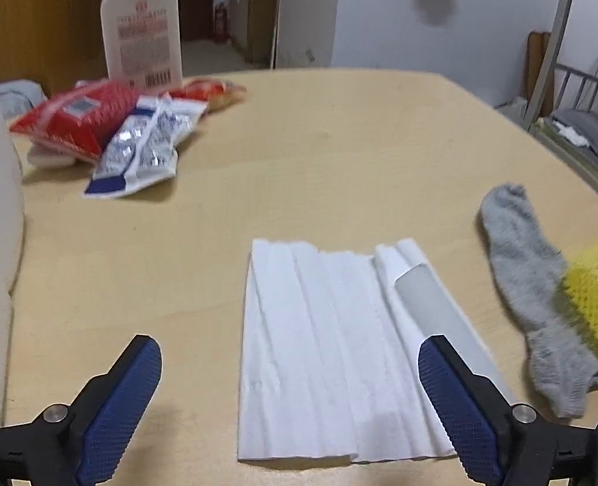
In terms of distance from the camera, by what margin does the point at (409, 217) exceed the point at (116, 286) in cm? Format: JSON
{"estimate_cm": 6.2}
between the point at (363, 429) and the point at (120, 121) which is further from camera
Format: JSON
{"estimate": "point at (120, 121)"}
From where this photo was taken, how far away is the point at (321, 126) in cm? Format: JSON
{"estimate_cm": 32.8}
